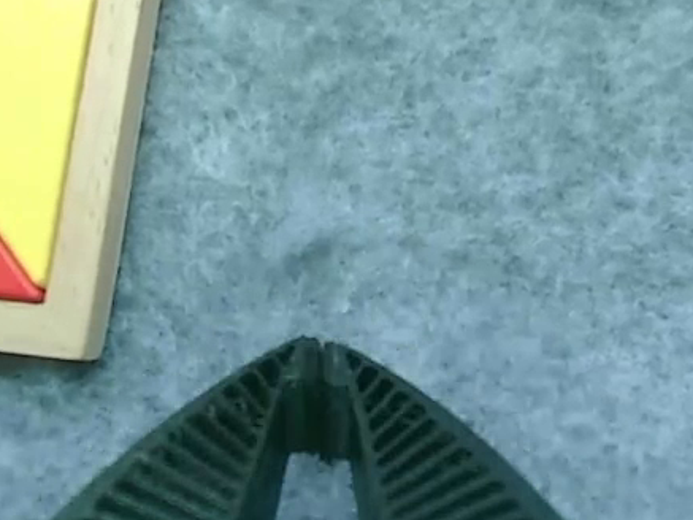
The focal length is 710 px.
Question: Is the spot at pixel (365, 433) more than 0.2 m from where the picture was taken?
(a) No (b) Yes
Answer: a

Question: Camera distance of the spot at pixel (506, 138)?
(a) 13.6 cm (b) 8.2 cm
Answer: a

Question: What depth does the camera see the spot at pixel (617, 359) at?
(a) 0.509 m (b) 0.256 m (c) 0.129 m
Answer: c

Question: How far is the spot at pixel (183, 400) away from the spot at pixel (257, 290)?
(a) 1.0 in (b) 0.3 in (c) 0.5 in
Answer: a

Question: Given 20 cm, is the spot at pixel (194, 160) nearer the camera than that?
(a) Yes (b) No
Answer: a

